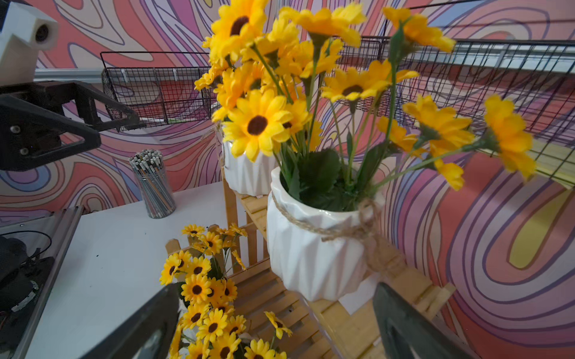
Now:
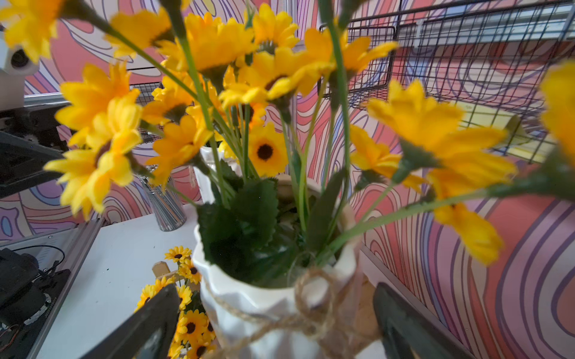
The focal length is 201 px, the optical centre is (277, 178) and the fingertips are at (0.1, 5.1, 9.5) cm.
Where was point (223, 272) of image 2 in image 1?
[308, 206]
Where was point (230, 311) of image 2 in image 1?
[310, 230]
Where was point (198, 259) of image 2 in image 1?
[288, 203]
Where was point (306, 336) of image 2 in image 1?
[358, 241]
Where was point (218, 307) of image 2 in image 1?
[298, 230]
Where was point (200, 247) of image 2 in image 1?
[285, 193]
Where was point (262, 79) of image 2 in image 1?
[340, 86]
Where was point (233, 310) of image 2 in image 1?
[314, 227]
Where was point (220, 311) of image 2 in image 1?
[299, 233]
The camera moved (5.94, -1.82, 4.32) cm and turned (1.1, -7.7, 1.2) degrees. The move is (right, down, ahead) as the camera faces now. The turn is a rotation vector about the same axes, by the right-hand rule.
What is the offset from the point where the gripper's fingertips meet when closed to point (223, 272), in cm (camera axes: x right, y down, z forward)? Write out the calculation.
Same point in image 1: (308, 206)
Lens distortion: small
Corrected for the turn = (308, 206) rotated by (-1.1, 7.7, -1.2) degrees = (337, 210)
Parallax in x = 337 - 223 = 114 px
Pixels from centre = 337 - 277 = 60 px
Depth = (focal length * move right - pixels from centre * move ahead) / parallax = (201 * 5.94 - 60 * 4.32) / 114 = (1193.94 - 259.2) / 114 = 934.74 / 114 = 8.2 cm
Right of the camera ~ -2.2 cm
Down from the camera ~ 3.6 cm
Offset = (right, down, depth) - fingertips = (-2.2, 3.6, 8.2) - (0.1, 5.1, 9.5) = (-2.3, -1.5, -1.3) cm
Between the fingers? no
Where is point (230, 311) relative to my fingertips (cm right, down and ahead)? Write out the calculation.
Same point in image 1: (310, 230)
Lens distortion: small
Corrected for the turn = (310, 230) rotated by (-1.1, 7.7, -1.2) degrees = (340, 235)
Parallax in x = 340 - 230 = 110 px
Pixels from centre = 340 - 277 = 63 px
Depth = (focal length * move right - pixels from centre * move ahead) / parallax = (201 * 5.94 - 63 * 4.32) / 110 = (1193.94 - 272.16) / 110 = 921.78 / 110 = 8.4 cm
Right of the camera ~ -2.0 cm
Down from the camera ~ 5.2 cm
Offset = (right, down, depth) - fingertips = (-2.0, 5.2, 8.4) - (0.1, 5.1, 9.5) = (-2.1, 0.1, -1.1) cm
Between the fingers? maybe
